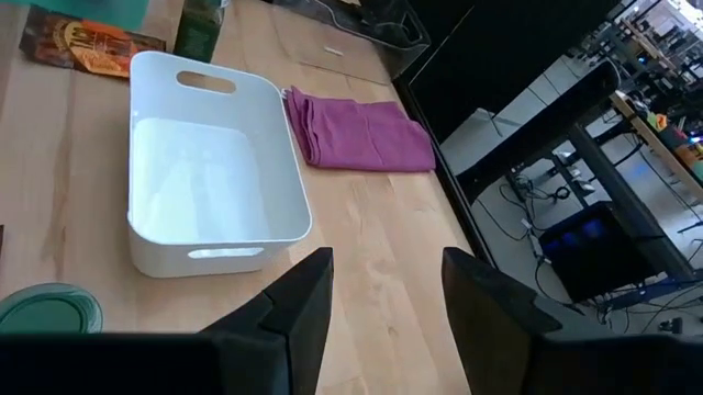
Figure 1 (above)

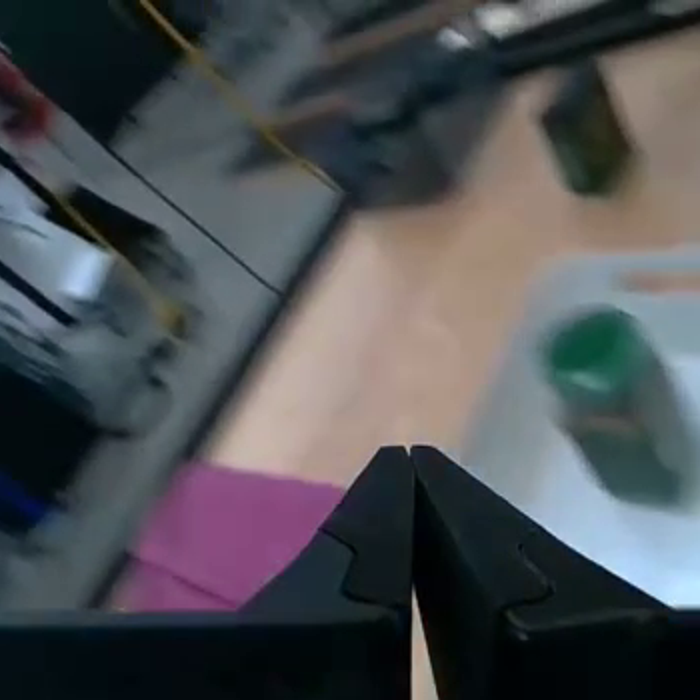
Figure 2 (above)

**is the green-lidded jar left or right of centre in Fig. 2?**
Right

